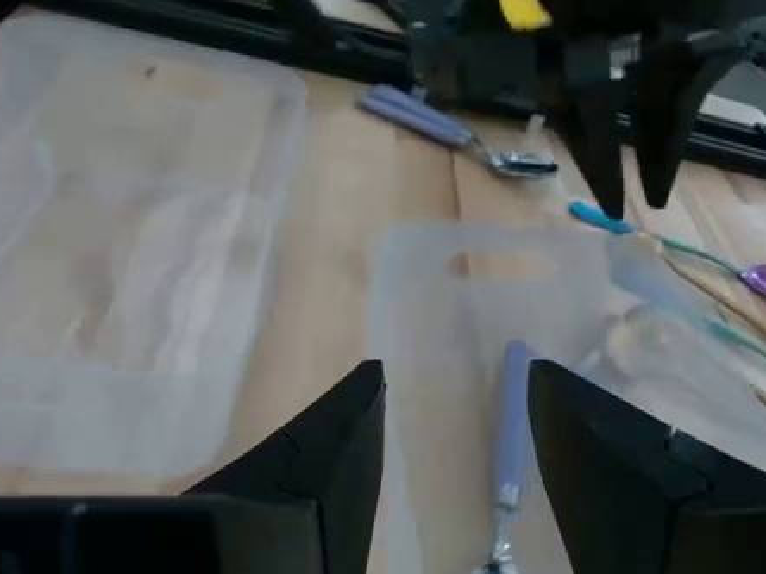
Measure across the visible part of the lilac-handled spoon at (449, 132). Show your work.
Actual size ~ 16.1 cm
Opposite edges: (366, 94), (545, 177)
Size in pixels = sqrt((545 - 366)**2 + (177 - 94)**2) = 197 px
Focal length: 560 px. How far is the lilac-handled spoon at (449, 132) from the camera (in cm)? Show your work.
Depth = focal length * actual size / size in pixels = 560 * 16.1 / 197 = 45.8 cm
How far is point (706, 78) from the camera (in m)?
0.254
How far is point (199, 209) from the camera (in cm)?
32.9
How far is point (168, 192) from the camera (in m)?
0.331
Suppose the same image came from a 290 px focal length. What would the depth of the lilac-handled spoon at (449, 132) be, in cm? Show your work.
Depth = focal length * actual size / size in pixels = 290 * 16.1 / 197 = 23.7 cm
